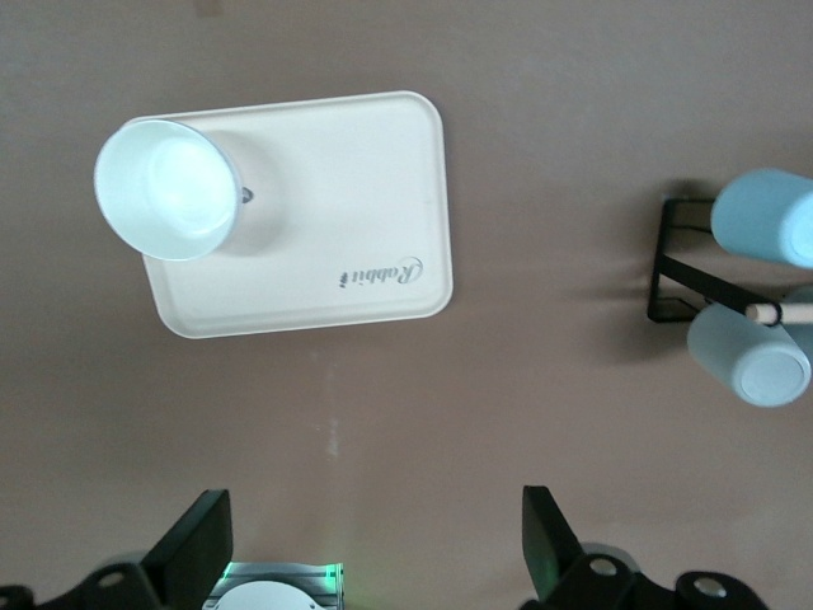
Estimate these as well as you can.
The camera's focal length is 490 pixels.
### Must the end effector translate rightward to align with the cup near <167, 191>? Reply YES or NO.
NO

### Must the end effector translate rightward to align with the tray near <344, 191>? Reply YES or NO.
NO

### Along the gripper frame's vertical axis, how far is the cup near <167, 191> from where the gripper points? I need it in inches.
In the tool frame, the vertical correction needed to align with the cup near <167, 191> is 5.8 in up.

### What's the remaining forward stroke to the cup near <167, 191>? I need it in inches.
That'd be 12.4 in.

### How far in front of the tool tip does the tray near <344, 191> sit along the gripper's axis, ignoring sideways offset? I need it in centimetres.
Close to 33.4 cm.

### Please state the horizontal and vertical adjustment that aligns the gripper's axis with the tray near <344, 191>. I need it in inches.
You'd move 2.2 in to the left and 5.9 in up.

